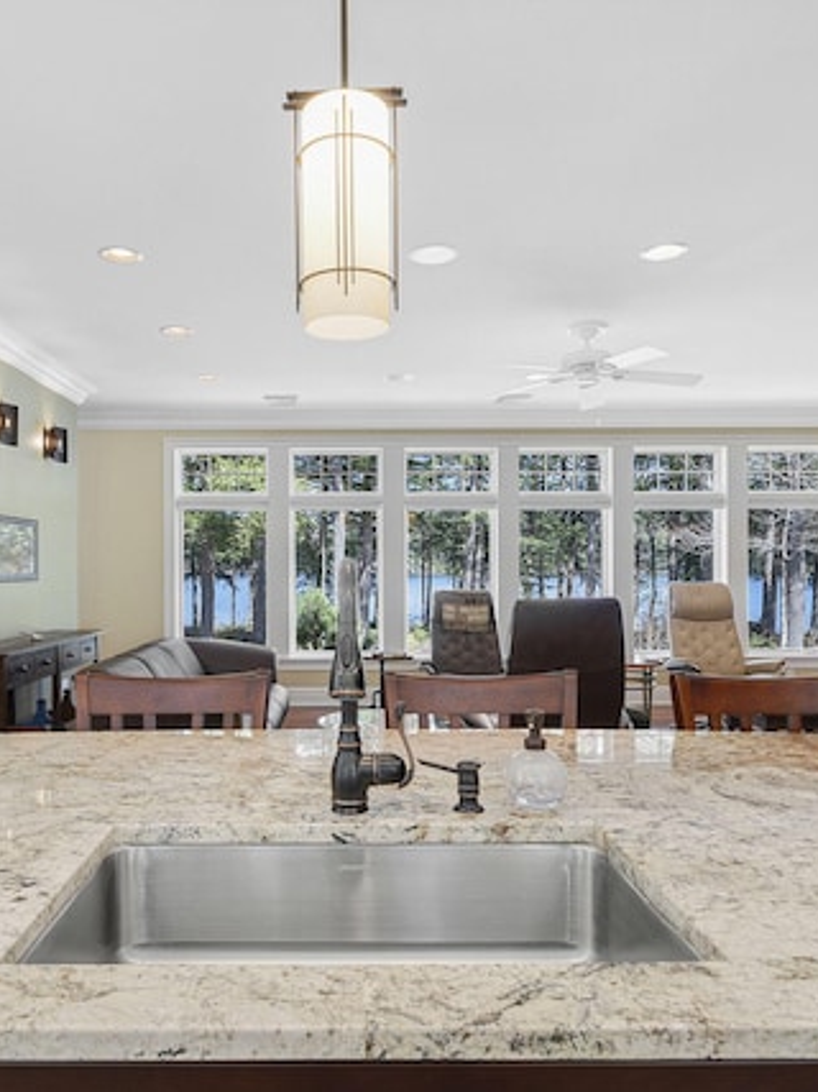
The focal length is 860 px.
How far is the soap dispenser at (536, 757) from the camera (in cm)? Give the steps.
Edge pixels: (537, 711), (537, 812)
True size ≈ 14.8 cm
Size in the image = 812 − 711 = 101 px
Depth = focal length × true size ÷ size in the image = 860 × 14.8 ÷ 101 = 126.0 cm
